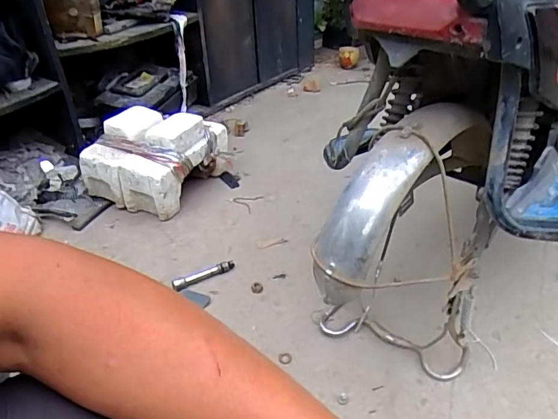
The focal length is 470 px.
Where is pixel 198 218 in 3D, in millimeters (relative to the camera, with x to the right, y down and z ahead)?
(-195, 21, 1136)

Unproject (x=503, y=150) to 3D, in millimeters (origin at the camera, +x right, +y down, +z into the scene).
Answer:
(260, -68, 561)

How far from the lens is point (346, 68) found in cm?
196.2

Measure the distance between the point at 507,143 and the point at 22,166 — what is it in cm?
116.8

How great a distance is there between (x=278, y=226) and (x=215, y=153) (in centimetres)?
27.6

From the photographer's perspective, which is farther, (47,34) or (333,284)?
(47,34)

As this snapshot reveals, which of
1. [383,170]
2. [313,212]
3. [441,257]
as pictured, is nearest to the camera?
[383,170]

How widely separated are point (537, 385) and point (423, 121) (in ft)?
1.555

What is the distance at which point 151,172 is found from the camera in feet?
3.527

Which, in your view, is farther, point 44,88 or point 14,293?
point 44,88

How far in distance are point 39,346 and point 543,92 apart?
1.844 ft

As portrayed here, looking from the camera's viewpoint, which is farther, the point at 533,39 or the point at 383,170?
the point at 383,170

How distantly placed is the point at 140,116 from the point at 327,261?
2.613 feet

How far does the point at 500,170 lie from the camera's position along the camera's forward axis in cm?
56.7

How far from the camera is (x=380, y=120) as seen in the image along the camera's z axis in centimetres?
72.0

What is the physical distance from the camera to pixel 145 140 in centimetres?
111.6

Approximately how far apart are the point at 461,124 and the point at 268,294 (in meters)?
0.491

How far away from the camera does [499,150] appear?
22.05 inches

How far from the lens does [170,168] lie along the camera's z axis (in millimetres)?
1099

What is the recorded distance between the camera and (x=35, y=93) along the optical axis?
1.180 metres

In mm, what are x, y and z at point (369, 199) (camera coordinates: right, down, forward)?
(114, -12, 603)

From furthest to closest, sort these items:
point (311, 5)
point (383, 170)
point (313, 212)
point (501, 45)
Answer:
point (311, 5) > point (313, 212) > point (383, 170) > point (501, 45)

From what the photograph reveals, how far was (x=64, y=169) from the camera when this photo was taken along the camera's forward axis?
1.271 metres
